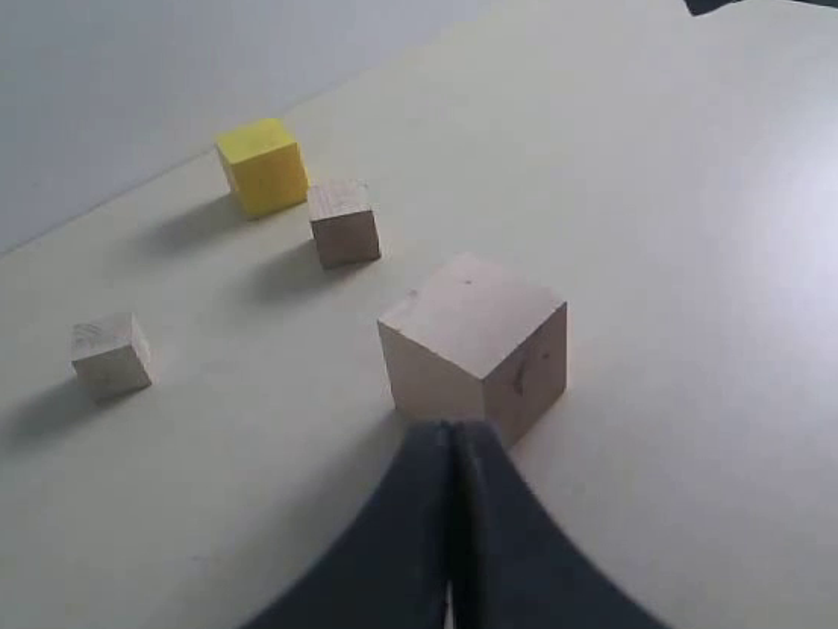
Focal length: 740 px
**Can you tell me which is farther away, the large pale cube at (473, 346) or the medium-small pale cube at (344, 220)?**
The medium-small pale cube.

**Between the large pale cube at (473, 346) and the medium-small pale cube at (344, 220), what's the distance? Report lengths in cm.**
Around 21.0 cm.

**Can you estimate how wide the yellow cube at (262, 167) actually is? Report lengths in cm.**
Around 6.9 cm.

**camera to the yellow cube at (262, 167) distance pls
Report lengths in cm.**
Around 64.4 cm.

**Estimate the distance between the camera and the tiny pale cube at (111, 356). Report lengths in cm.**
Around 49.7 cm.

